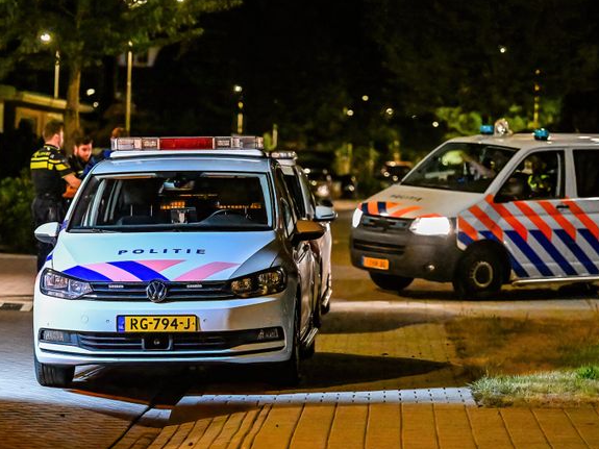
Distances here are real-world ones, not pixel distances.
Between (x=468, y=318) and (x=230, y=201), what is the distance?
3.59 meters

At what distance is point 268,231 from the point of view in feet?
36.1

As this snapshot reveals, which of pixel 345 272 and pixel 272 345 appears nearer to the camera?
pixel 272 345

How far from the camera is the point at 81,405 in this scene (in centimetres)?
1014

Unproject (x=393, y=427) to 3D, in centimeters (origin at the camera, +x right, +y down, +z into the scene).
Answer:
(55, 119, 857)

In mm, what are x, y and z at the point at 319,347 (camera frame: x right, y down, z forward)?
(178, 1106, 13181)

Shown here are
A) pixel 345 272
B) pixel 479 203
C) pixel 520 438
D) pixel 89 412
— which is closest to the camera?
pixel 520 438

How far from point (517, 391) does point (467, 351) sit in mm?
3110

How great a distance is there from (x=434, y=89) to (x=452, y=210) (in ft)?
140

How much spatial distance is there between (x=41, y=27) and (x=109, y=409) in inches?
671

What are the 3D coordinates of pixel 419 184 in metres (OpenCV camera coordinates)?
(1.53, -0.50, 18.64)

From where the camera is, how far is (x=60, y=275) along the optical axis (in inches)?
410

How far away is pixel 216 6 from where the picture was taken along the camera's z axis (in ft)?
94.6

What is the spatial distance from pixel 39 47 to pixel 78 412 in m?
17.6

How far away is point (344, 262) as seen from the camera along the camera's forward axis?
24266 mm

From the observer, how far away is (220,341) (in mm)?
10193

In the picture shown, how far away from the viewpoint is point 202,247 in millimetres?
10509

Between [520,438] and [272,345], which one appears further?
[272,345]

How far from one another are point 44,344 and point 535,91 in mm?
44791

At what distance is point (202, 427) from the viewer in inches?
357

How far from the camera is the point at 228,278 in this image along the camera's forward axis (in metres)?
10.3

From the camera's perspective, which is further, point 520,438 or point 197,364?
point 197,364

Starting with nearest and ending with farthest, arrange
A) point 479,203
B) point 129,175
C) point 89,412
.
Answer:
point 89,412 → point 129,175 → point 479,203
